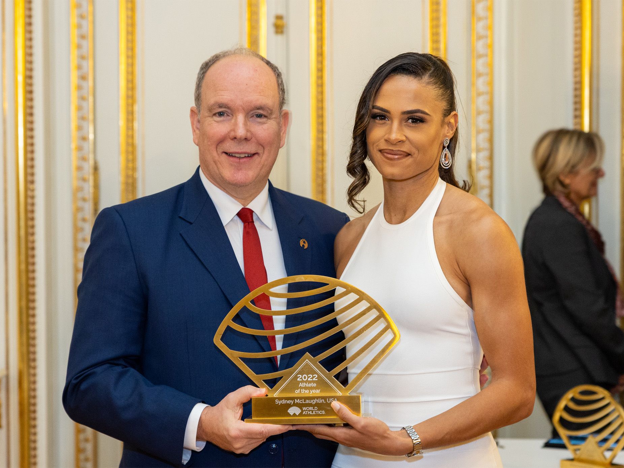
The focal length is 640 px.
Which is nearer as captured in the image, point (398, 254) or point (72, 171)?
point (398, 254)

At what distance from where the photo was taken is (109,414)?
1.65 meters

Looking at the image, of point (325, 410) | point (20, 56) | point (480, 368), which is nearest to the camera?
point (325, 410)

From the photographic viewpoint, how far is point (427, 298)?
1.63 metres

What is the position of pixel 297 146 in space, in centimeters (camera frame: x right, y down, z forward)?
(-7, -44, 319)

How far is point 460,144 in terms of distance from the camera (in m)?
3.17

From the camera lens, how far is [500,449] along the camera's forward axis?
8.28 ft

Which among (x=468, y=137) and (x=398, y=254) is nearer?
(x=398, y=254)

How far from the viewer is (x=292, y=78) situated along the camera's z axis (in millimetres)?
3183

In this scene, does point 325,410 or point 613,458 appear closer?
point 325,410

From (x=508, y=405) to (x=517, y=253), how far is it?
373mm

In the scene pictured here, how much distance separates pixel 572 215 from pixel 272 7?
1785mm

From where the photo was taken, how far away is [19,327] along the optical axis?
279cm

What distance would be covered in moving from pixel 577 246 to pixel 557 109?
0.94m

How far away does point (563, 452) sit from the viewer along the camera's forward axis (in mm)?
2439

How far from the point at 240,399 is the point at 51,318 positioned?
175 centimetres

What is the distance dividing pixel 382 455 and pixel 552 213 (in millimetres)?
1864

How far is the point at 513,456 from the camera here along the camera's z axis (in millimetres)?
2415

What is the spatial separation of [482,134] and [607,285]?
3.19 ft

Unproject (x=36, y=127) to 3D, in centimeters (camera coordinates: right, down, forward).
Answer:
(-121, -47, 281)

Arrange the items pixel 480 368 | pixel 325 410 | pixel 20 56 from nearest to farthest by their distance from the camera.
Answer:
pixel 325 410 → pixel 480 368 → pixel 20 56

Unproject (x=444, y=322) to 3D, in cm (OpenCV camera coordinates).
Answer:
(34, 23, 164)

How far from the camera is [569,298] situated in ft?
9.96
